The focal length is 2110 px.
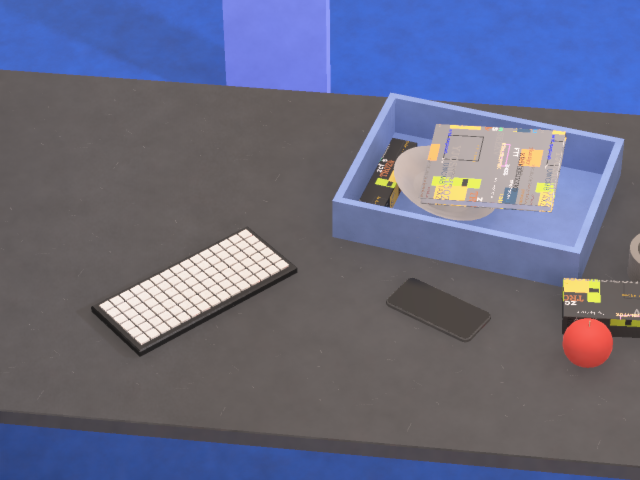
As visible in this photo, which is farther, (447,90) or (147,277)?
(447,90)

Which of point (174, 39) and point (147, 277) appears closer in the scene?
point (147, 277)

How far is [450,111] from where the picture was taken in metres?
3.501

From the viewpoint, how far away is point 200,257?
10.857 feet

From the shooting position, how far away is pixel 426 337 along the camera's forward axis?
319.0 cm

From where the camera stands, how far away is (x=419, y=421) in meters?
3.056

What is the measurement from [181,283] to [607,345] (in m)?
0.664

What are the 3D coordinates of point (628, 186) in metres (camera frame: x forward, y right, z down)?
(3.458, 0.506, -0.088)

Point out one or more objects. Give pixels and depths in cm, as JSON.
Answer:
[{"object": "phone", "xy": [438, 309], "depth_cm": 322.5}, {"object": "book", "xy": [493, 167], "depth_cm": 335.1}]

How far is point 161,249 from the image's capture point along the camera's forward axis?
3.351 meters

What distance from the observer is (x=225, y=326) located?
3.213 m

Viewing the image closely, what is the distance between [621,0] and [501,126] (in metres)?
1.823

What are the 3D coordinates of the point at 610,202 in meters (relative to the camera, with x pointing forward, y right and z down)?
(3.428, 0.473, -0.061)

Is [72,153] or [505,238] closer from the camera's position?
[505,238]

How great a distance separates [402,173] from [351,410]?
0.495 metres

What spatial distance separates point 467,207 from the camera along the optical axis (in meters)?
3.406

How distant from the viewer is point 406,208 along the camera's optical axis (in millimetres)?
3417

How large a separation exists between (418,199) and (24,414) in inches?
28.94
